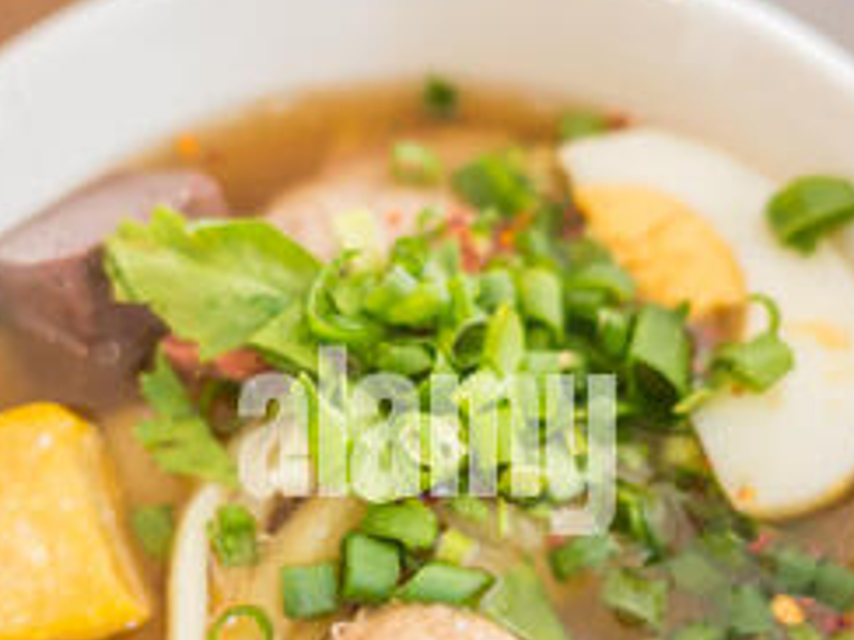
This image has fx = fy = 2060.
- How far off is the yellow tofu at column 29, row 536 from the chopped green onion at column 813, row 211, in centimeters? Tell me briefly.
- Around 11.0 centimetres.
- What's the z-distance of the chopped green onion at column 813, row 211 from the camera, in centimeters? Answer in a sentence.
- That's 27.1 centimetres.
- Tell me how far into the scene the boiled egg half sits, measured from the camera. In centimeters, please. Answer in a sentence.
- I'd say 27.4 centimetres.
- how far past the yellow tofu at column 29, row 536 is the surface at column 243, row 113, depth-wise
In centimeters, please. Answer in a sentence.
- Depth difference is 4.7 centimetres.
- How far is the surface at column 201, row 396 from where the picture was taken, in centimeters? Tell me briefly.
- Maybe 27.0 centimetres.
